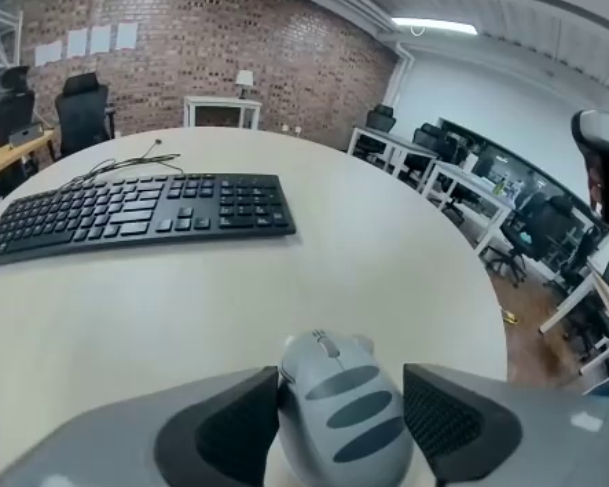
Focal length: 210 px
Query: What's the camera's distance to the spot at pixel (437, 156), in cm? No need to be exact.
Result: 254
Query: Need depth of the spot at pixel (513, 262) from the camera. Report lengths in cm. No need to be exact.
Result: 164
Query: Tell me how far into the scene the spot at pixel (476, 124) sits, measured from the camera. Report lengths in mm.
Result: 2508
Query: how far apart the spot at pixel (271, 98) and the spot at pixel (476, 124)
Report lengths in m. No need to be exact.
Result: 3.25
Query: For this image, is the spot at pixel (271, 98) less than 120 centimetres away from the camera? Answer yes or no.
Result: No.
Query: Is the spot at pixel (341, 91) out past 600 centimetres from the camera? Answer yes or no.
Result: No.
